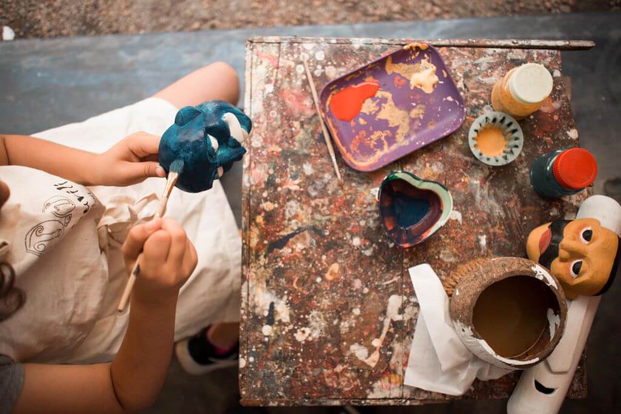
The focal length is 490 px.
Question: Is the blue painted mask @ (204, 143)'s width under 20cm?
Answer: yes

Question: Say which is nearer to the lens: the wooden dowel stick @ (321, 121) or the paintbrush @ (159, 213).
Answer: the paintbrush

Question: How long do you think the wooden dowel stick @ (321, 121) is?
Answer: approx. 15.6cm

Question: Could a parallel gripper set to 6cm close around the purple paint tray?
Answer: no

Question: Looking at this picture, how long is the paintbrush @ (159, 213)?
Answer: approx. 15.4cm

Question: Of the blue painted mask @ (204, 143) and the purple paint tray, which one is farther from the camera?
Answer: the purple paint tray

